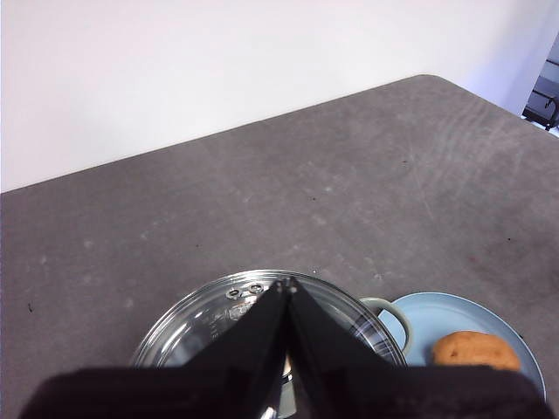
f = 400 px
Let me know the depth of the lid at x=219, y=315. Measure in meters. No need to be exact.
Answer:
Around 0.41 meters
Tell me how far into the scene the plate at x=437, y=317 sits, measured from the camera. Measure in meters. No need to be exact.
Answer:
Around 0.53 meters
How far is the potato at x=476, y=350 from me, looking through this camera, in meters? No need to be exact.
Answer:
Around 0.45 meters
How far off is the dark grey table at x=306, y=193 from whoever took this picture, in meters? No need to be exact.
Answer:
Around 0.72 meters
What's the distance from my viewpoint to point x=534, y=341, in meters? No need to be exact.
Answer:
Around 0.52 meters
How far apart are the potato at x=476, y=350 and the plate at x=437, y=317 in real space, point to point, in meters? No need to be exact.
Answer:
Around 0.09 meters
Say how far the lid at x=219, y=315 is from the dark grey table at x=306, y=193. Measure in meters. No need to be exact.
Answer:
Around 0.36 meters
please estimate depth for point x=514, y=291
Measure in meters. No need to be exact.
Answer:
Around 0.57 meters
